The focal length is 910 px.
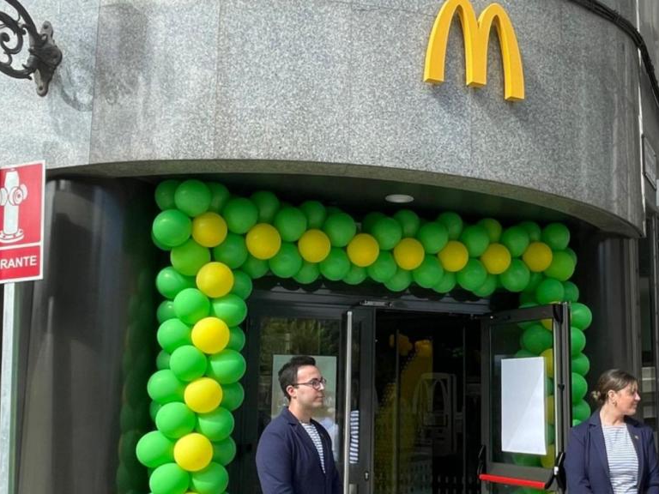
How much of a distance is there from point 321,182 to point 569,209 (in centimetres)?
206

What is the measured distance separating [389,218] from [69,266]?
95.6 inches

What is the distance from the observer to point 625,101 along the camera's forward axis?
7.77m

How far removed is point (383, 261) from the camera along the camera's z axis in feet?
23.2

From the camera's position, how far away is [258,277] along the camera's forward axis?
6875 millimetres

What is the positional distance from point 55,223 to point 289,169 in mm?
1700

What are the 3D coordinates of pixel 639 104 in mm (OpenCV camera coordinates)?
(2896, -1335, 8358)

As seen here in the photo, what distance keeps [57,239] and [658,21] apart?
7.50 m

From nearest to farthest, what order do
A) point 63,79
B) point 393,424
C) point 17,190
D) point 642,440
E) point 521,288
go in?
point 17,190
point 642,440
point 63,79
point 521,288
point 393,424

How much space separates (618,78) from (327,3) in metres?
2.85

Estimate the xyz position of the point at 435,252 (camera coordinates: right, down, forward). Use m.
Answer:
(0.85, 0.04, 7.23)

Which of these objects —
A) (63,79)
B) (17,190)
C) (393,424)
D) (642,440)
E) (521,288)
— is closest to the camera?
(17,190)

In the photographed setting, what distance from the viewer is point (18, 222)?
176 inches

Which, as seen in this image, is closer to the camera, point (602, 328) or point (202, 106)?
point (202, 106)

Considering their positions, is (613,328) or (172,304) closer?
(172,304)

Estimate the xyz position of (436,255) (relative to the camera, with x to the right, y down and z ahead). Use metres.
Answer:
(0.87, 0.07, 7.33)

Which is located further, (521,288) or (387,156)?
(521,288)

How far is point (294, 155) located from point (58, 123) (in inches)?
66.7

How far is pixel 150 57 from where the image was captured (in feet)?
20.4

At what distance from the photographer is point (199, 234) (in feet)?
21.0

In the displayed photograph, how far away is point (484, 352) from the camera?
8.18m

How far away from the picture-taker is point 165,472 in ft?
19.7

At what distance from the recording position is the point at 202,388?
6047mm
